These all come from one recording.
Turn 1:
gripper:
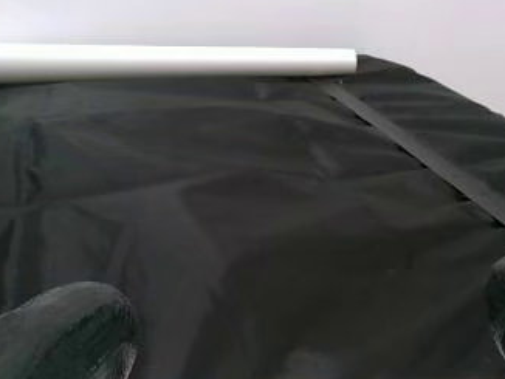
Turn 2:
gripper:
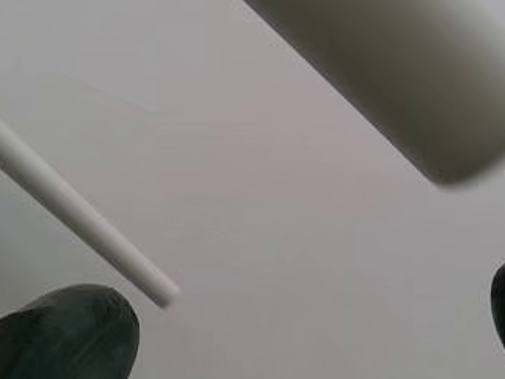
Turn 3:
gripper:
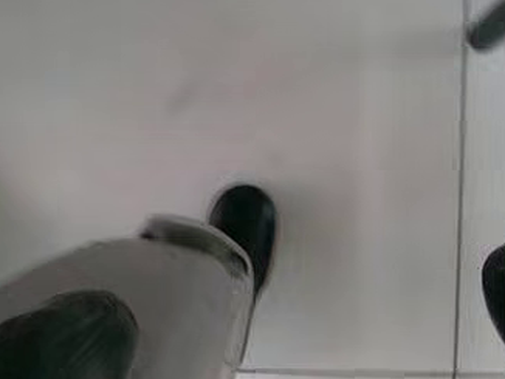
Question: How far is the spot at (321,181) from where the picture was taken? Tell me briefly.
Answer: It's about 57.5 cm away.

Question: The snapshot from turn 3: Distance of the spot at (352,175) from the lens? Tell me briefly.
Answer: The depth is 57.4 cm.

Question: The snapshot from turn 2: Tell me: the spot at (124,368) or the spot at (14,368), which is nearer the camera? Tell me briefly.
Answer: That would be the spot at (14,368).

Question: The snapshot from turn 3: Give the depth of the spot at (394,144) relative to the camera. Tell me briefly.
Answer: About 57.2 cm.

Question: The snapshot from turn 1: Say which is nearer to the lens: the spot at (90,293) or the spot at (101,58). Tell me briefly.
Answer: The spot at (90,293) is closer to the camera.

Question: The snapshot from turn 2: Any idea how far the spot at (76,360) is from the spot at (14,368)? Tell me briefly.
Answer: I get 1.1 cm.

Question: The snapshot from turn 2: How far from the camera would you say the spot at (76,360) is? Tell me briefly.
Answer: About 7.4 cm from the camera.

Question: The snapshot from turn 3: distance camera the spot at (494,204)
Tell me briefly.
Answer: Approximately 56.5 cm.

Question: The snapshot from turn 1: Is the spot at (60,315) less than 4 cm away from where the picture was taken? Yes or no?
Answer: no

